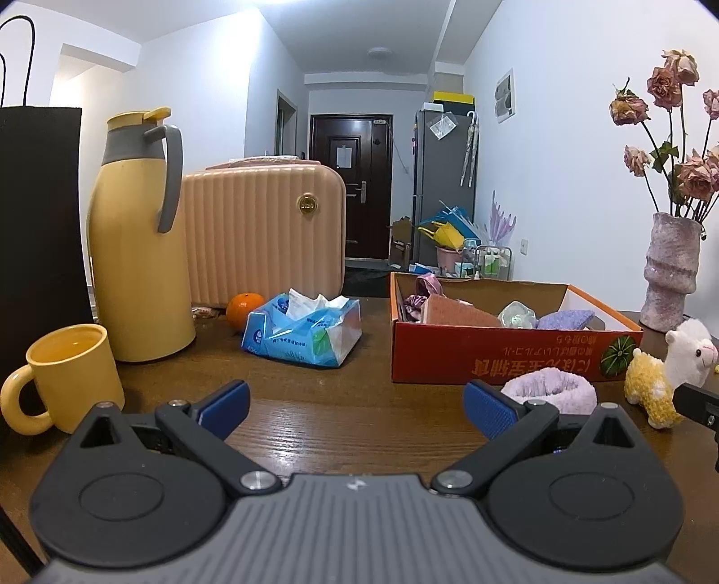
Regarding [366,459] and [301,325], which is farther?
[301,325]

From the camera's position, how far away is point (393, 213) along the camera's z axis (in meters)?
4.688

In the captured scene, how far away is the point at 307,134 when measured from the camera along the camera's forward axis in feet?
14.347

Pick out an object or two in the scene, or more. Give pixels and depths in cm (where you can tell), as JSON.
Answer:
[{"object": "tissue pack", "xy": [305, 332], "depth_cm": 38.4}, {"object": "white-and-yellow alpaca plush", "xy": [665, 380]}, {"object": "orange cardboard box", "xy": [494, 355], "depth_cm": 33.1}, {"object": "black bag", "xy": [41, 215]}, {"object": "fluffy lilac headband", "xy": [551, 390], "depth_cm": 25.2}, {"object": "yellow mug", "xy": [67, 378]}]

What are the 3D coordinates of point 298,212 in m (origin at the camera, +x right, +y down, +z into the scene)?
(-0.088, -0.128, 0.475)

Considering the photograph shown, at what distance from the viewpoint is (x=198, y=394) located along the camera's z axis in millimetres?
311

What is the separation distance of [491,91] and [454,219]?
1.147 metres

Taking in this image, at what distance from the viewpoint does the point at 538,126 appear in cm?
148.1

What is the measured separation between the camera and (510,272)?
79.24 inches

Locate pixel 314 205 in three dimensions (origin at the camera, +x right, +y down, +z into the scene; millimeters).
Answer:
(-64, -138, 472)

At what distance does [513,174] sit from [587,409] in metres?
2.086

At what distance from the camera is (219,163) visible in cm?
246.9

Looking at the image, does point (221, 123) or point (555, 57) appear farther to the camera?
point (221, 123)

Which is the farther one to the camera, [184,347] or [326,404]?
[184,347]

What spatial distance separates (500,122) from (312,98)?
10.344ft

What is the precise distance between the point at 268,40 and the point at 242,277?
3.230m

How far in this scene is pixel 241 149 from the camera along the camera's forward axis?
95.97 inches

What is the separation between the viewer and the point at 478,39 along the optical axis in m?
2.290
